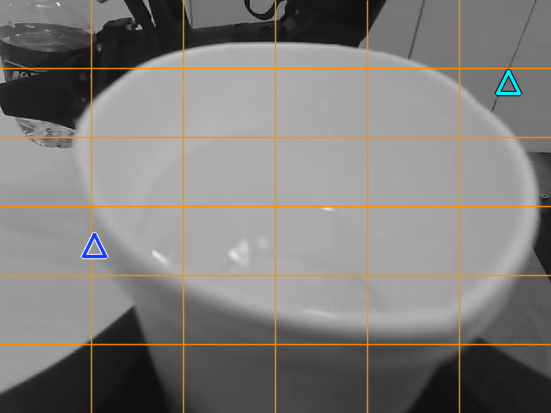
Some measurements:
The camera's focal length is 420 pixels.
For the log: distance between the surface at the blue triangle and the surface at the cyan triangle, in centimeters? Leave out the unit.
102.7
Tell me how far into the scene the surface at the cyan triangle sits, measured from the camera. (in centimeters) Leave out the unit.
103.0
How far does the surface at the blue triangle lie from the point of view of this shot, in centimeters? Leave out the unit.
35.9
